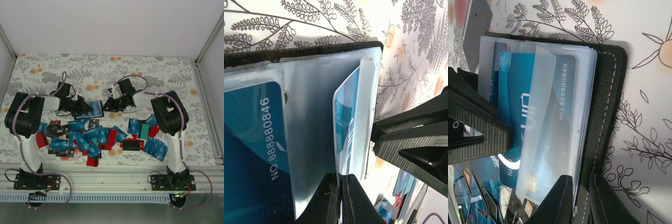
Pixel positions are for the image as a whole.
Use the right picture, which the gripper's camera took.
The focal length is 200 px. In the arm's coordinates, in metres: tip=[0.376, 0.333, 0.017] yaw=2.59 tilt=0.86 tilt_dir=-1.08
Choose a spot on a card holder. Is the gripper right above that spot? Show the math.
Card holder: at (610, 107)
Where the gripper would land: (587, 183)
Offset right in the image ≈ 0.014 m
Offset up in the image ≈ 0.037 m
Image right, in the arm's axes = (cos(yaw), sin(yaw)) = (cos(2.59), sin(2.59)) = (-0.852, 0.524)
Image up, in the arm's axes = (-sin(yaw), cos(yaw)) = (-0.524, -0.852)
Move = offset right × image right + offset up × image up = 0.014 × (-0.852, 0.524) + 0.037 × (-0.524, -0.852) = (-0.031, -0.024) m
Target = tip + move = (0.376, 0.333) + (-0.031, -0.024) = (0.345, 0.309) m
Length of the move = √((-0.031)² + (-0.024)²) = 0.039 m
Lined up (within 0.02 m)? 0.039 ≥ 0.02, so no
